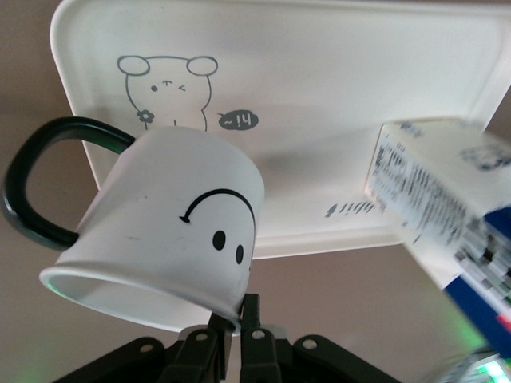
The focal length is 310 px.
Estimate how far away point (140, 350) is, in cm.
10.6
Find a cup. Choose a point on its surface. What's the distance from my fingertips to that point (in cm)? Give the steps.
Where the fingertips would meet: pixel (238, 311), depth ≈ 16.4 cm
Cup: pixel (156, 255), depth ≈ 10.9 cm
Forward = object depth - fingertip depth = 10.9 - 16.4 = -5.5 cm
Right of the fingertips ≈ -2.5 cm
Down from the fingertips ≈ -4.1 cm
Total distance = sqrt(forward^2 + right^2 + down^2) = sqrt((-5.5)^2 + (-2.5)^2 + (-4.1)^2) = 7.3 cm
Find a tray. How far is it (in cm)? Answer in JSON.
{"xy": [299, 81], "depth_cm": 21.2}
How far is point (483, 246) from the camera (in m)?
0.168
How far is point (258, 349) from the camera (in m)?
0.107
